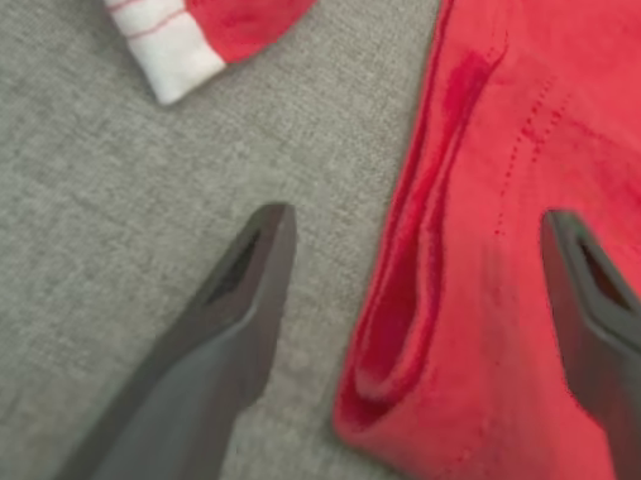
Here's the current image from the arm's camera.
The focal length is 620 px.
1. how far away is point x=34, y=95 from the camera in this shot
9.9 cm
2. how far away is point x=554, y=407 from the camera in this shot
11.2 cm
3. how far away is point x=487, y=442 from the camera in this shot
10.2 cm
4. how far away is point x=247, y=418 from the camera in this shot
9.5 cm
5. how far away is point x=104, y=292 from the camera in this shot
9.4 cm
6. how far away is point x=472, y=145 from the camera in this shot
12.2 cm
